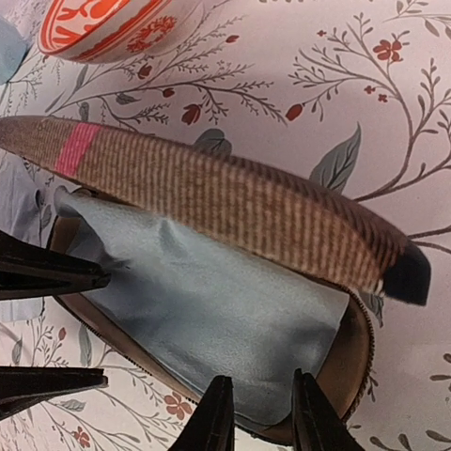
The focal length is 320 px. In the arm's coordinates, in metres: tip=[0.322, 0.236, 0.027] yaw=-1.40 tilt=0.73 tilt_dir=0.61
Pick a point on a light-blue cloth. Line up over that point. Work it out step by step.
Light-blue cloth: at (209, 307)
Spot straight below the gripper: (274, 377)
Offset right in the picture ≈ -0.023 m
Offset up in the picture ≈ 0.025 m
Picture right, in the arm's axes = (cos(yaw), sin(yaw)) = (cos(-1.40), sin(-1.40)) = (0.170, -0.985)
Picture up, in the arm's axes = (-sin(yaw), cos(yaw)) = (0.985, 0.170)
Move = offset right × picture right + offset up × picture up = -0.023 × (0.170, -0.985) + 0.025 × (0.985, 0.170) = (0.021, 0.027) m
Goal = tip + move = (0.322, 0.236) + (0.021, 0.027) = (0.343, 0.263) m
Length of the move = √(0.021² + 0.027²) = 0.034 m
Lined up already (within 0.02 m)? 0.034 ≥ 0.02, so no
